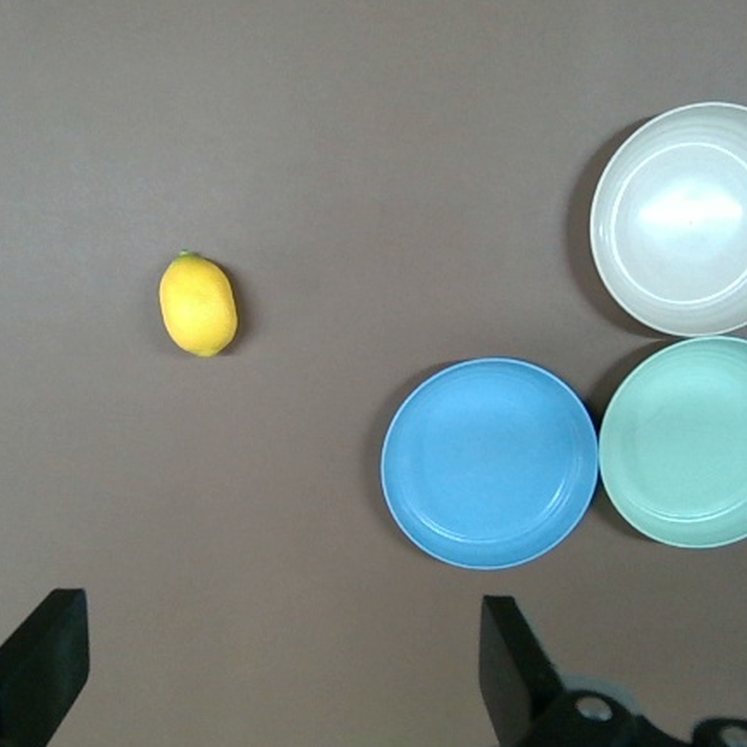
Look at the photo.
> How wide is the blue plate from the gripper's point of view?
I'd say 196mm.
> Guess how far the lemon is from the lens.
550mm from the camera.
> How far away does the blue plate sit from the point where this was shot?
Somewhere near 625mm.
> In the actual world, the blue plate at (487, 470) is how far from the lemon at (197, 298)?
Best guess: 309mm.
